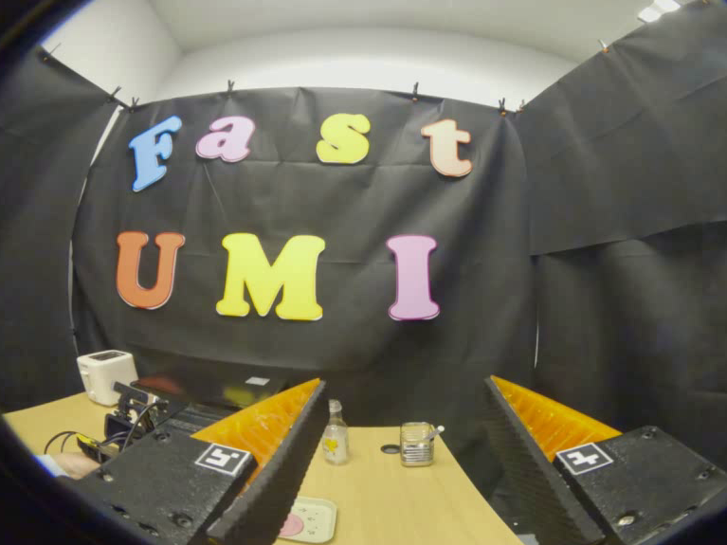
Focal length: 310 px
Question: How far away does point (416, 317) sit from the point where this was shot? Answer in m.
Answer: around 0.942 meters

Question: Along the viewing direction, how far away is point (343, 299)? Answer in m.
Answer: around 0.963 meters

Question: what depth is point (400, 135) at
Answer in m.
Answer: around 1.072 meters

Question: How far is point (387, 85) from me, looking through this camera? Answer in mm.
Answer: around 1130 millimeters

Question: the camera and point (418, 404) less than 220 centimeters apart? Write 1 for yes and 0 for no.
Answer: 1

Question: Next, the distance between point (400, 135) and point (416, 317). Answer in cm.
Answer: around 77.8 centimeters

